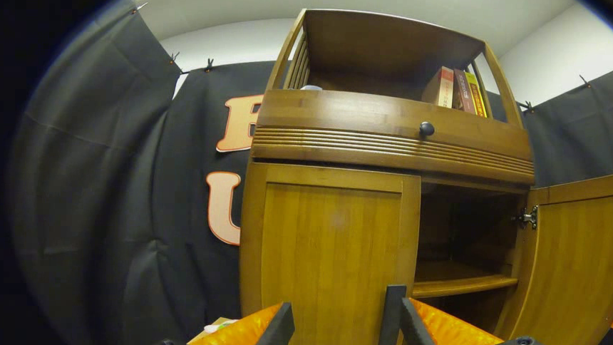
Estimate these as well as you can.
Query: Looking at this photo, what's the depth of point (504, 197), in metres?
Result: around 0.383 metres
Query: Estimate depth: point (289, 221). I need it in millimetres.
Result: around 334 millimetres
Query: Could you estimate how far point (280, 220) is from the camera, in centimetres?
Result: around 33.5 centimetres
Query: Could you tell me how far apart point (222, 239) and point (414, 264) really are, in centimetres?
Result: around 76.1 centimetres
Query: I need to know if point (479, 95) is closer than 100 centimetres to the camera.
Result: yes
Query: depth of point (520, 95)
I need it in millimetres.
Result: around 939 millimetres
